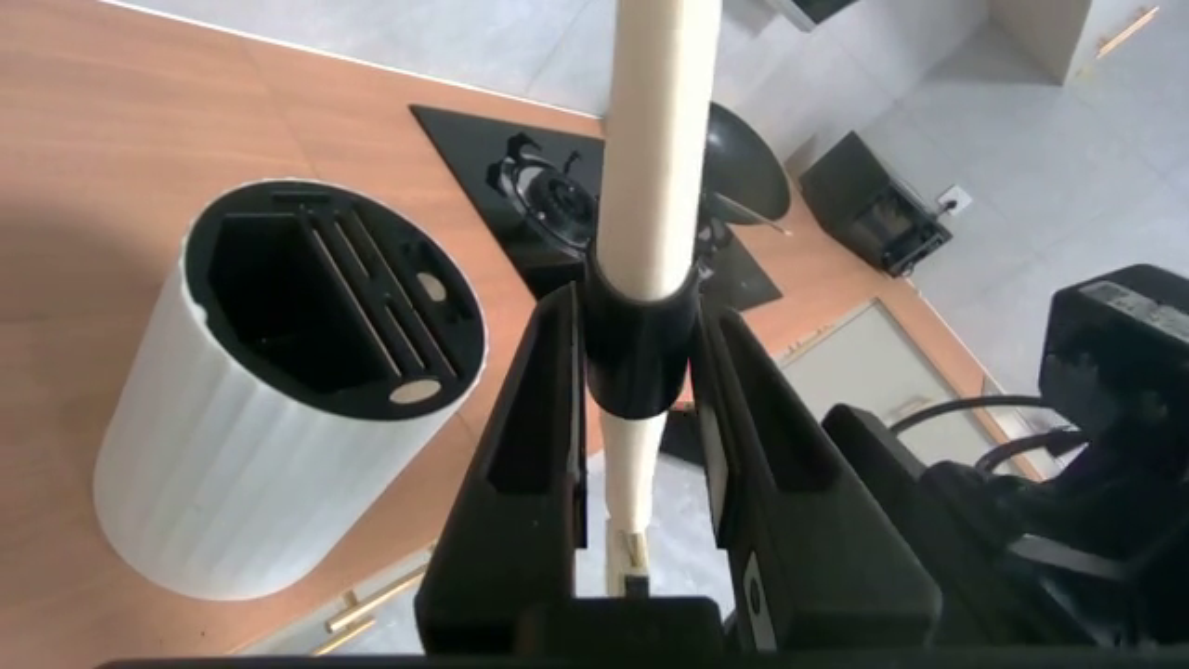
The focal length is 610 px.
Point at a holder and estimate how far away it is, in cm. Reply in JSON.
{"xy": [279, 539], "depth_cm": 26.3}
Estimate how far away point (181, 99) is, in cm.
49.9
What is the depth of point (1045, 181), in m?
1.53
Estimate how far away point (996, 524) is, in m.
0.15
